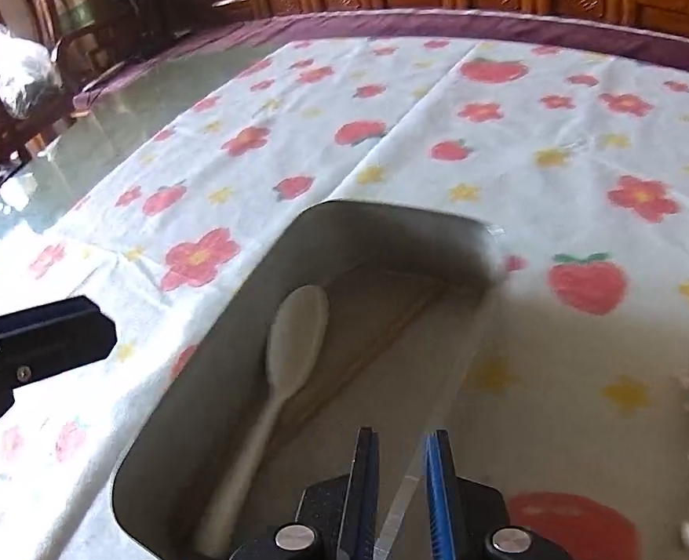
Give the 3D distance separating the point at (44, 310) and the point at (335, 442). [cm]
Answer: Somewhere around 14.9 cm.
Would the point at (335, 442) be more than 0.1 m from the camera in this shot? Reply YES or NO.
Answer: YES.
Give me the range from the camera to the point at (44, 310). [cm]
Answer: Estimated at 15.2 cm.
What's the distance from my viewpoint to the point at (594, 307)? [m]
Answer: 0.250 m.
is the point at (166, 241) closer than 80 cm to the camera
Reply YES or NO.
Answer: YES.
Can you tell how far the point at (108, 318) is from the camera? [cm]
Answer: About 15.9 cm.
